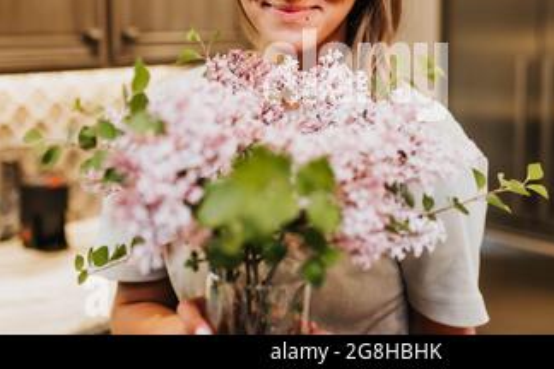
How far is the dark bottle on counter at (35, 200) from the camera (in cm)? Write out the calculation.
Opposite edges: (2, 162), (66, 248)
True size ~ 28.3 cm
Apparent size = sqrt((66 - 2)**2 + (248 - 162)**2) = 107 px
Focal length ~ 780 px
Depth = focal length * true size / apparent size = 780 * 28.3 / 107 = 206.3 cm
